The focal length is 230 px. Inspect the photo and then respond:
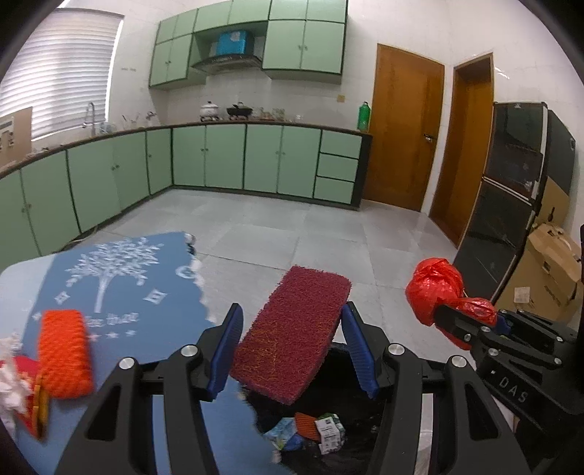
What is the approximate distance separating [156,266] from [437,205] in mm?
2808

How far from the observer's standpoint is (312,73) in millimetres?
1656

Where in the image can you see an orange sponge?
[65,354]

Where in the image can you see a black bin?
[350, 439]

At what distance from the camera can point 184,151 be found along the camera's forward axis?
6.859 feet

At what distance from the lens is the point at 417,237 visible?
1.767 m

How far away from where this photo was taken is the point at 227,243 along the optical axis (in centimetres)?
137.2

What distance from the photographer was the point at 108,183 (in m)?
1.335

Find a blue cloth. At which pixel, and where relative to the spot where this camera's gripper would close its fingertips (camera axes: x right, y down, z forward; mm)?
[120, 292], offset (-247, 28, 117)

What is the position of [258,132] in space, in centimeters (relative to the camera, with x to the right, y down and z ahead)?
(-32.5, -109.7, 190.0)

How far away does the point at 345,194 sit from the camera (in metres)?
2.060

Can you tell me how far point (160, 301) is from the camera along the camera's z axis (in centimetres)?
25.0

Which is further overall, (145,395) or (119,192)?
(119,192)

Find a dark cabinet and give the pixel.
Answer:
(511, 190)

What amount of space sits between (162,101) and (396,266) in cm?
329.4

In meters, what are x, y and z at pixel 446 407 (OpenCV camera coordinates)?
(0.050, 0.052, 0.045)

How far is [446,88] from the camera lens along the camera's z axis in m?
1.649

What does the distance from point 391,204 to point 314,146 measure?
1267mm

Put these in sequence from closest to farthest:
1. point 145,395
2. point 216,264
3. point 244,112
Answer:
point 145,395, point 216,264, point 244,112

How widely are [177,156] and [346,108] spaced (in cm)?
196.6

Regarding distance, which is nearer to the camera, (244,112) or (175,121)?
(244,112)
